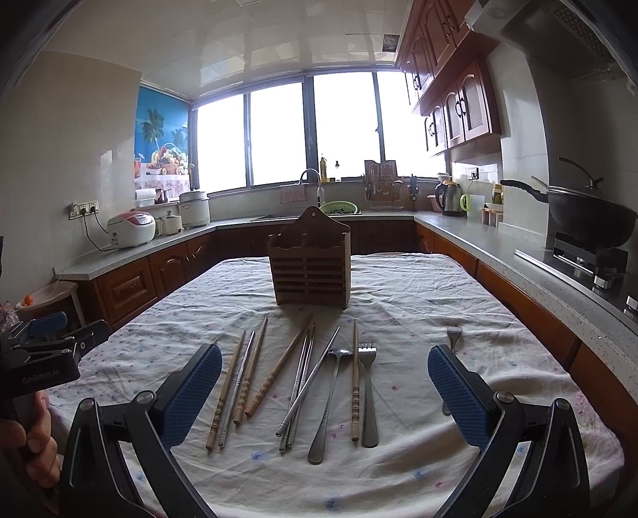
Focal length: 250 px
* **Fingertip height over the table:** 13.1cm
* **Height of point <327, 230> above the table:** 13.4cm
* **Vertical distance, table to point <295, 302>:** 0.0cm
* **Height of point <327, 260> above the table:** 9.0cm
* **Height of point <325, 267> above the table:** 7.5cm
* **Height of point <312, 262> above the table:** 8.5cm
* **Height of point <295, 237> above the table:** 12.1cm
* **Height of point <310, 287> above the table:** 3.6cm
